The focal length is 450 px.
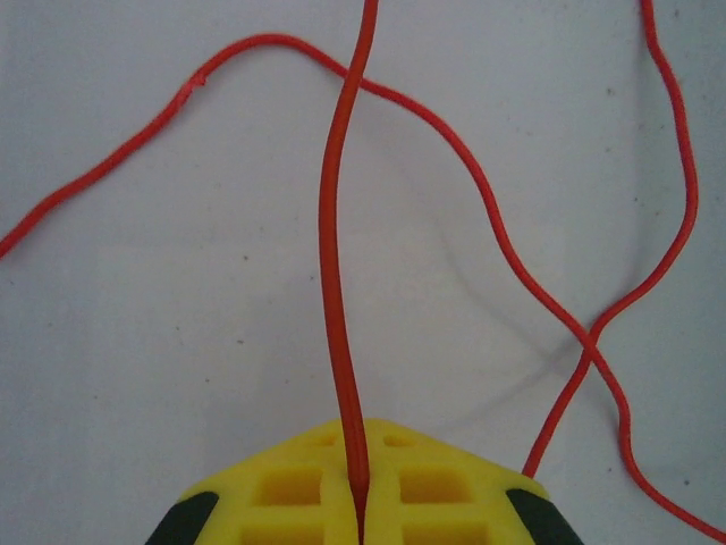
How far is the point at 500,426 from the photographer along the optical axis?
0.13m

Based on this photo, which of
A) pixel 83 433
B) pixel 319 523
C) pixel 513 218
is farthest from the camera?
pixel 513 218

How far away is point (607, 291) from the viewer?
0.445ft

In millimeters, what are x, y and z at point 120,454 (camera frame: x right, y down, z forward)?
(-61, 47, 115)

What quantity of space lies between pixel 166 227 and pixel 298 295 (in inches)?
1.59

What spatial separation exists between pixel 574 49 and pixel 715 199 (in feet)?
0.22

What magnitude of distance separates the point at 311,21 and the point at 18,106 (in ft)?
0.27

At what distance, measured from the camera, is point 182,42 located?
12.5 centimetres

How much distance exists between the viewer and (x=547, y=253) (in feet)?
0.44

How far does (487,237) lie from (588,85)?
6.1 centimetres

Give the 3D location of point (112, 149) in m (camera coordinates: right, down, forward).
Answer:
(-0.067, -0.034, 0.121)

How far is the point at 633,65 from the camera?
0.14m

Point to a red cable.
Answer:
(331,250)

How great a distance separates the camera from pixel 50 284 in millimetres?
116

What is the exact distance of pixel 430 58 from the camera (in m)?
0.14

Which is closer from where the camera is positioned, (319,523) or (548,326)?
(319,523)

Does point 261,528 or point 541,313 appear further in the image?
point 541,313

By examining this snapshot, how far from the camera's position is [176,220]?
12.1 cm
